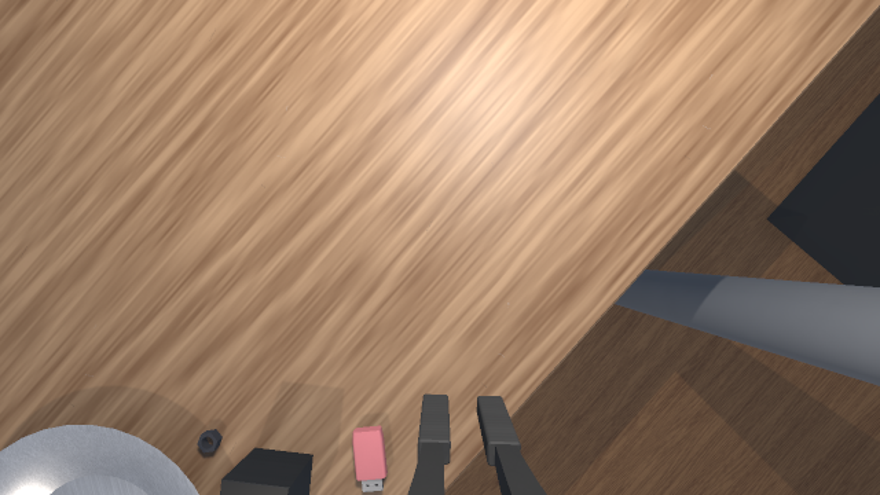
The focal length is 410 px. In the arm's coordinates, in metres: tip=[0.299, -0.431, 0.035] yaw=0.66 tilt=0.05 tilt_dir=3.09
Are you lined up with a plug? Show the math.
Plug: pixel (370, 457)
Where the gripper would land: (459, 335)
Offset right in the image ≈ -0.059 m
Offset up in the image ≈ -0.084 m
Image right, in the arm's axes = (cos(yaw), sin(yaw)) = (cos(0.66), sin(0.66)) = (0.790, 0.613)
Image up, in the arm's axes = (-sin(yaw), cos(yaw)) = (-0.613, 0.790)
Move = offset right × image right + offset up × image up = -0.059 × (0.790, 0.613) + (-0.084) × (-0.613, 0.790) = (0.005, -0.103) m
Target = tip + move = (0.299, -0.431) + (0.005, -0.103) = (0.304, -0.534) m
Distance to move = √(0.005² + (-0.103)²) = 0.103 m
Lined up (within 0.02 m)? 0.103 ≥ 0.02, so no
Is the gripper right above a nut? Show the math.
Nut: pixel (206, 444)
Where the gripper would land: (459, 335)
Offset right in the image ≈ -0.177 m
Offset up in the image ≈ -0.084 m
Image right, in the arm's axes = (cos(yaw), sin(yaw)) = (cos(0.66), sin(0.66)) = (0.790, 0.613)
Image up, in the arm's axes = (-sin(yaw), cos(yaw)) = (-0.613, 0.790)
Move = offset right × image right + offset up × image up = -0.177 × (0.790, 0.613) + (-0.084) × (-0.613, 0.790) = (-0.088, -0.175) m
Target = tip + move = (0.299, -0.431) + (-0.088, -0.175) = (0.211, -0.606) m
Distance to move = √((-0.088)² + (-0.175)²) = 0.196 m
Lined up (within 0.02 m)? 0.196 ≥ 0.02, so no
